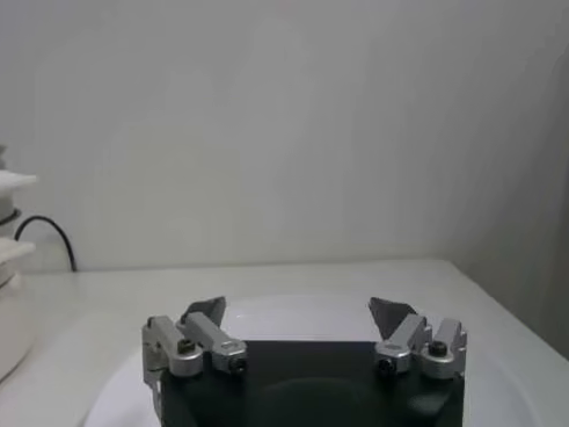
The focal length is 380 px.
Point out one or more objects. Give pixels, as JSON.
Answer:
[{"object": "black cable", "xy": [66, 238]}]

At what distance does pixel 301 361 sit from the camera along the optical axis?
151 millimetres

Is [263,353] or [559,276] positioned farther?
[559,276]

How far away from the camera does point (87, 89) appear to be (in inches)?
23.27

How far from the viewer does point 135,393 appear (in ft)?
1.042

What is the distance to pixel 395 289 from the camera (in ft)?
1.741

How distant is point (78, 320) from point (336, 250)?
0.399m

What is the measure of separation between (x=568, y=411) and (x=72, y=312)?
1.811 feet

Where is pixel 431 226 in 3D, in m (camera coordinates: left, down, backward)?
(-0.247, 0.022, -0.639)

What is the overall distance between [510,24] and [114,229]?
2.307 ft

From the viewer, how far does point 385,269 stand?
60.7 cm

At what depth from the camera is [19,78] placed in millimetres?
589

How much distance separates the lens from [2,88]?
1.947ft

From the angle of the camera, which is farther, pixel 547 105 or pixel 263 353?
pixel 547 105

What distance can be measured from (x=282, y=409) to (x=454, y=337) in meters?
0.082

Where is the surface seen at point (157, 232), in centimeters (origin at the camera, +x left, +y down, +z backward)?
(21.7, 3.3, -64.3)

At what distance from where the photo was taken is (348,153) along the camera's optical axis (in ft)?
2.006
